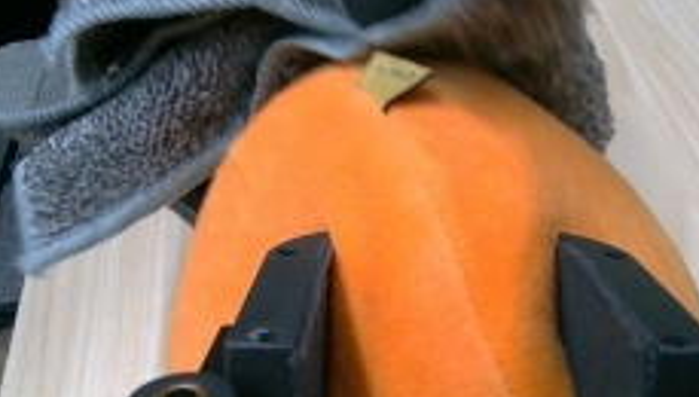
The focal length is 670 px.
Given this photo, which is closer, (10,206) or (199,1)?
(199,1)

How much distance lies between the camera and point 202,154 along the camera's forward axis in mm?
156

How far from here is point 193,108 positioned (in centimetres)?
15.4

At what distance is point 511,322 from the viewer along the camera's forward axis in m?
0.08

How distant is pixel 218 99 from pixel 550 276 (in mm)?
92

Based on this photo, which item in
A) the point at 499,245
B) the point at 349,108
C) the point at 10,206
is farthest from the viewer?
the point at 10,206

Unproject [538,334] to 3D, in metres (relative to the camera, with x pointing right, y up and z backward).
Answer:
(0.025, -0.018, -0.085)

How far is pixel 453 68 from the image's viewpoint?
13.5 centimetres

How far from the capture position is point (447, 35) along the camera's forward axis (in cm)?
12.8

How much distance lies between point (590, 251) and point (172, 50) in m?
0.10

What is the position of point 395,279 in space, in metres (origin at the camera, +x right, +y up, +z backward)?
(0.007, -0.011, -0.092)

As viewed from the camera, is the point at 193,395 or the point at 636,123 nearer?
the point at 193,395

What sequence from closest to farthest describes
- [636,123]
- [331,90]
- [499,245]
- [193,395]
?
[193,395], [499,245], [331,90], [636,123]

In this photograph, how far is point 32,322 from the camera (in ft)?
0.79

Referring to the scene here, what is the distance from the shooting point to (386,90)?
0.12m

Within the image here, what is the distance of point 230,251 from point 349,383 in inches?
1.76

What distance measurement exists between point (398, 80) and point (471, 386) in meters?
0.06

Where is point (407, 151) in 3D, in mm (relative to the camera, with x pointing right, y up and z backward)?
(10, 8, -113)

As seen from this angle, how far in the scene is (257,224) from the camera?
11.8 centimetres

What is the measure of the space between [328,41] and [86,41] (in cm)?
5.2

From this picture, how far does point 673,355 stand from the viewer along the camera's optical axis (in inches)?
2.62

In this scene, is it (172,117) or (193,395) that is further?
(172,117)

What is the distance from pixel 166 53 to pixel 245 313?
9.3 centimetres
